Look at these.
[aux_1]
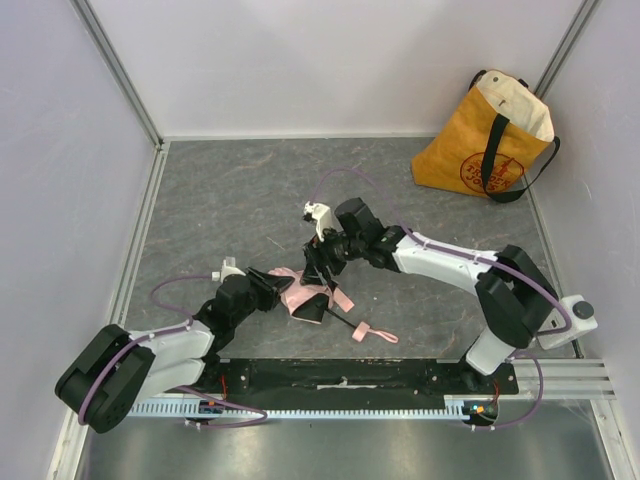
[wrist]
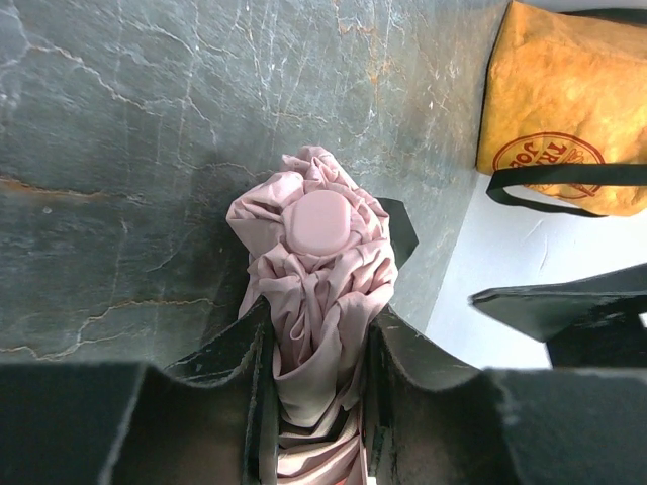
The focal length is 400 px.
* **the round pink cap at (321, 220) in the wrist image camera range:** 4.1 inches
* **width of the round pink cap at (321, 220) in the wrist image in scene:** 0.6 inches
